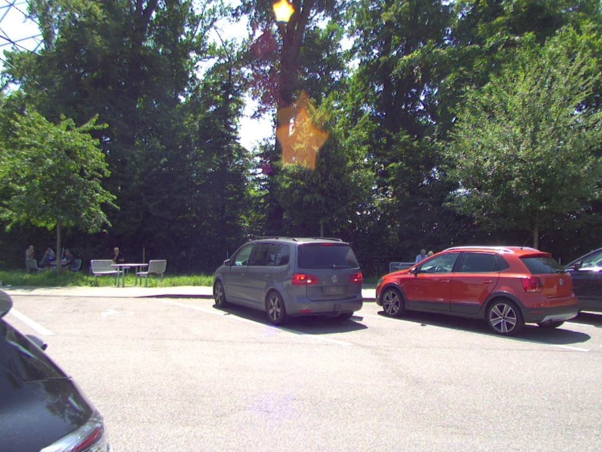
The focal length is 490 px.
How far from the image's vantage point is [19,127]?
1703cm

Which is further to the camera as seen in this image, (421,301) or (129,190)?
(129,190)

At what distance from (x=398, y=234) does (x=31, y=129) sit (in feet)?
58.1

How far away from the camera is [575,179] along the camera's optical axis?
1651 centimetres

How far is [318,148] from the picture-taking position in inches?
697

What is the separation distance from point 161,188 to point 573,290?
21390 millimetres

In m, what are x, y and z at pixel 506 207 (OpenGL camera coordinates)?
(7.43, 0.64, -18.40)

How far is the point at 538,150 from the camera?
16773mm

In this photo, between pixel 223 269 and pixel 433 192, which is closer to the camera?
pixel 223 269

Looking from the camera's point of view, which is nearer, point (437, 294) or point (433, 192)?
point (437, 294)

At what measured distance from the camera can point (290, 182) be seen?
18.3m

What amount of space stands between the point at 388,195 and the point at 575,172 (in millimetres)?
12536

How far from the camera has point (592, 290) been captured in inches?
399

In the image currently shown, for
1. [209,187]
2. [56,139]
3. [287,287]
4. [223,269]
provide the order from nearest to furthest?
[287,287] → [223,269] → [56,139] → [209,187]

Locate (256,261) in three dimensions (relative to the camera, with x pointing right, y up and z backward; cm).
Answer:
(-94, -71, -1015)

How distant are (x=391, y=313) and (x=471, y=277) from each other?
200 centimetres

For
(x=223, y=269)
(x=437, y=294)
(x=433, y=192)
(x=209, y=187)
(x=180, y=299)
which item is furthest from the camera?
(x=209, y=187)

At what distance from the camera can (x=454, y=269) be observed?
30.8 feet

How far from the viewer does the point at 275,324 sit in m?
8.95

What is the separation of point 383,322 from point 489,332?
1.90 m

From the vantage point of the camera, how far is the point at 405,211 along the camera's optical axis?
2521 cm

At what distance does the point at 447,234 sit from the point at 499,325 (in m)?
16.2

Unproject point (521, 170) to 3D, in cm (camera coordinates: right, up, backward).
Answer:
(783, 189, -1813)
